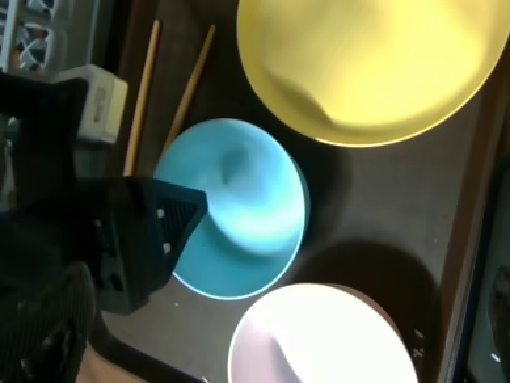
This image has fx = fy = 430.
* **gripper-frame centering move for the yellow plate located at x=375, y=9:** 62mm right; 33mm up
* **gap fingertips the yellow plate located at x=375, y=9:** 252mm
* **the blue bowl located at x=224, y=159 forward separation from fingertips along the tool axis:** 218mm
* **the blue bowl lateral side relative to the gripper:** left
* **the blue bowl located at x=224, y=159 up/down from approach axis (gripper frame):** 74mm down
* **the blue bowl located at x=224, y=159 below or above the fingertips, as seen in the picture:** above
